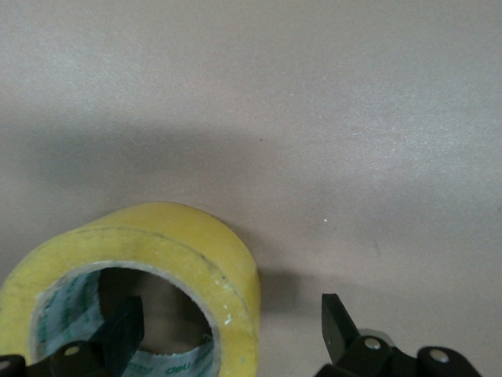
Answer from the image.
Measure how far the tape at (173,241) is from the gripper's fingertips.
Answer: 6.7 cm
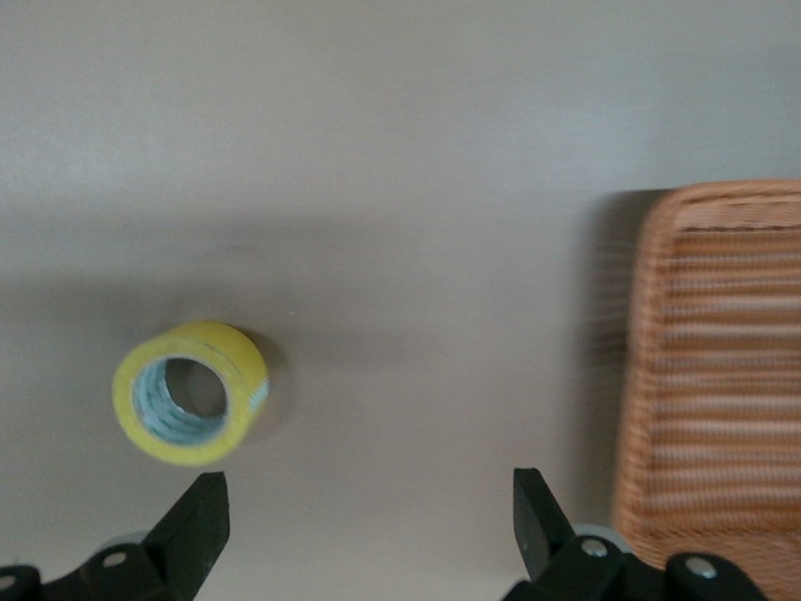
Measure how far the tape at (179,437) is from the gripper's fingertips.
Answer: 29.8 cm
